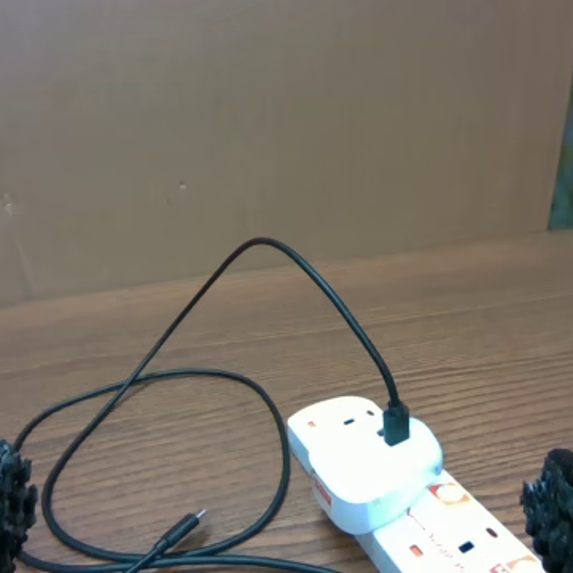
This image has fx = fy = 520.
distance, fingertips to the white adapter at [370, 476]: 18.4cm
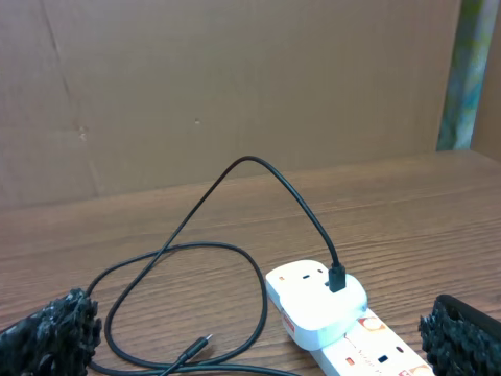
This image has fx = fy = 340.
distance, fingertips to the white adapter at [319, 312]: 18.4cm
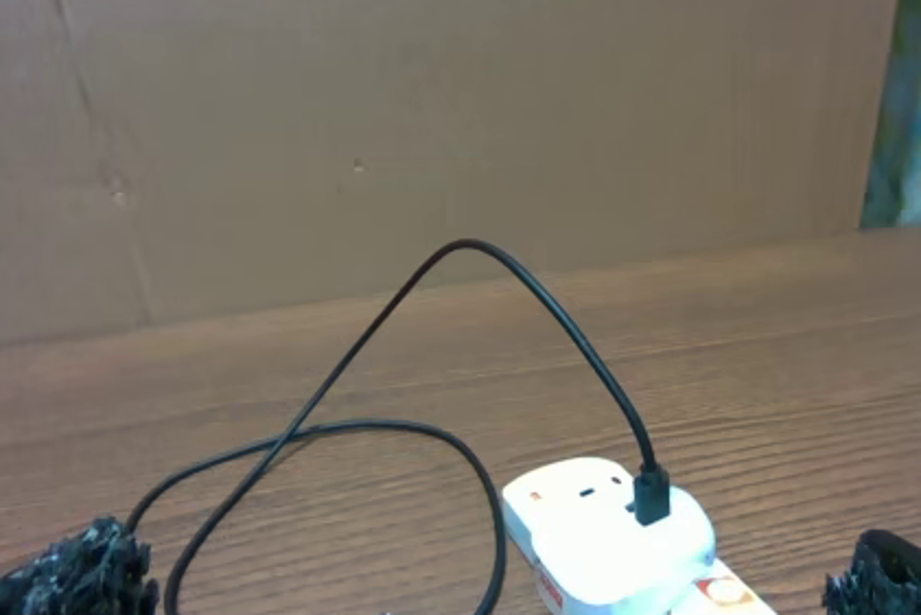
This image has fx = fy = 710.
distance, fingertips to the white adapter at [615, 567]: 18.4cm
